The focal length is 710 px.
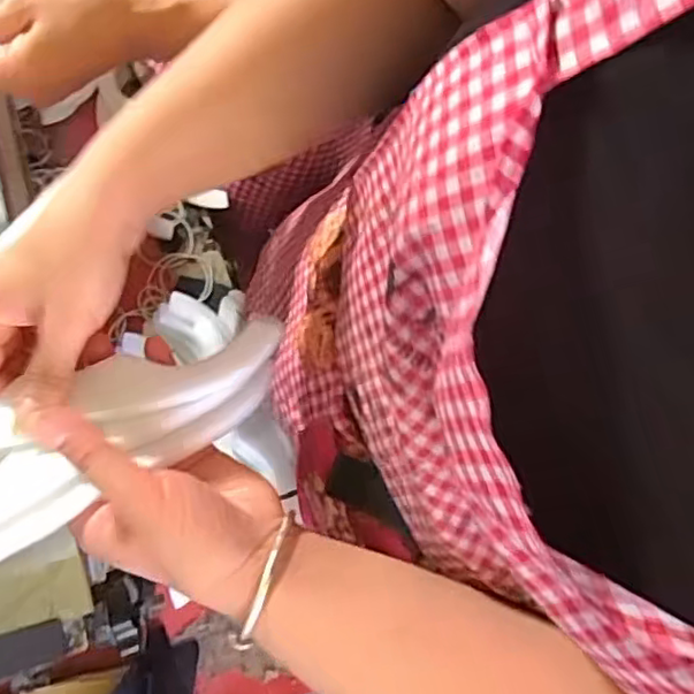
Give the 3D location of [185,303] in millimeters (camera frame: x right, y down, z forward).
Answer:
(-138, -39, 571)

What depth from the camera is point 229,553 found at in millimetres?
305

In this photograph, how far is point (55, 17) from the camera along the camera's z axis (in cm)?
35.8

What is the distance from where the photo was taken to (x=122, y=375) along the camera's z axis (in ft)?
1.14

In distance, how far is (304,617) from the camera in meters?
0.30

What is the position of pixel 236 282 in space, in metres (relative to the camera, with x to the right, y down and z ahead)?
(-0.110, -0.064, 0.657)

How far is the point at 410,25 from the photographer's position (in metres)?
0.33

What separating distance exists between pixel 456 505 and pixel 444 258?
131 millimetres

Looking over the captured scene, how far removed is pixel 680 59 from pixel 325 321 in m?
0.25

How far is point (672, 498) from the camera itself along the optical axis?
20.2 cm

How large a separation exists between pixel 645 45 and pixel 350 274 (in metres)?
0.19

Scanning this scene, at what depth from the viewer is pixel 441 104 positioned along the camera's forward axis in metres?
0.23

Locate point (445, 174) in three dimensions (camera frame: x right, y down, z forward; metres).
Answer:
(0.029, -0.055, 0.220)

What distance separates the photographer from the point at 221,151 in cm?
32.2

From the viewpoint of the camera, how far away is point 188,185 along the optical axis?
0.32 meters

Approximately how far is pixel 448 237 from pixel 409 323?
49mm
